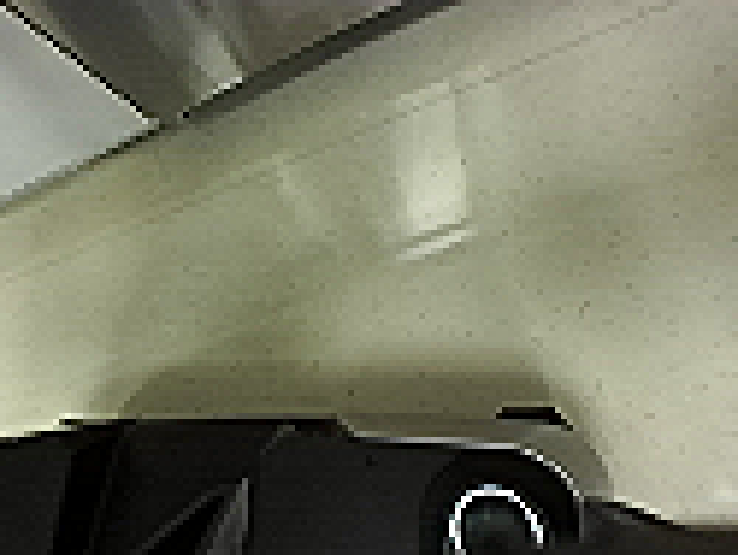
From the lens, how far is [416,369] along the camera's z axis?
2.218 ft

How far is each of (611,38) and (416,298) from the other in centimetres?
42.4

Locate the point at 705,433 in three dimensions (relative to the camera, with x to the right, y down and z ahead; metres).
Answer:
(0.346, 0.162, 0.564)

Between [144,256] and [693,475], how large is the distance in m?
0.805

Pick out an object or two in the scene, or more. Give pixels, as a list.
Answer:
- grey metallic panel (209, 44)

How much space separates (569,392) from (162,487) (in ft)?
1.438

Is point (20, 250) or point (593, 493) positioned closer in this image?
point (593, 493)

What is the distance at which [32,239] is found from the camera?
983 mm

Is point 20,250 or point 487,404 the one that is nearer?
point 487,404

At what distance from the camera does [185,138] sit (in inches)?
35.72

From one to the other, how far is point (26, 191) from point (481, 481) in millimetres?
1064

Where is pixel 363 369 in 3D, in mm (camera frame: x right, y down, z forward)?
(-8, 120, 699)

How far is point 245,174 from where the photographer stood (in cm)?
84.4

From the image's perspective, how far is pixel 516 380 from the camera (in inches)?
24.94

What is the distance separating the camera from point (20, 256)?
98.4 centimetres

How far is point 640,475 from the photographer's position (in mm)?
571

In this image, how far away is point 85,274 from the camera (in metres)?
0.908
